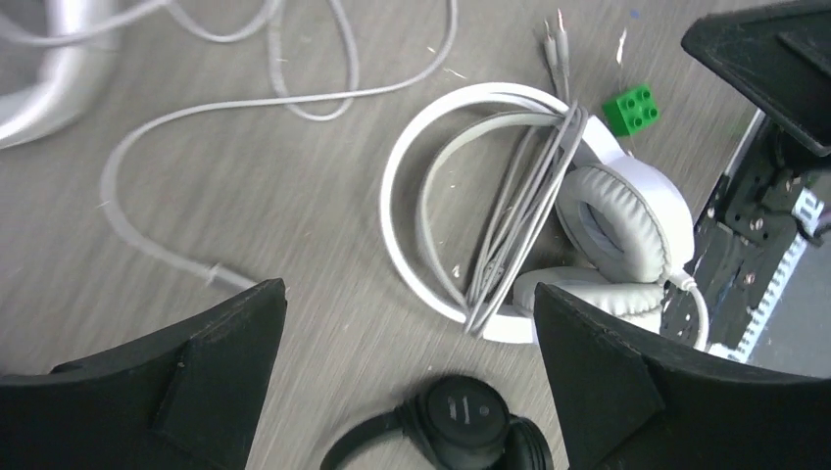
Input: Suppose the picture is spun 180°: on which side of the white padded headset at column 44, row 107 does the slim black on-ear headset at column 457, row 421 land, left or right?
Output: left
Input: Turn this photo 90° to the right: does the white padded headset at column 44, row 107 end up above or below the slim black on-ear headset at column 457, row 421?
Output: above
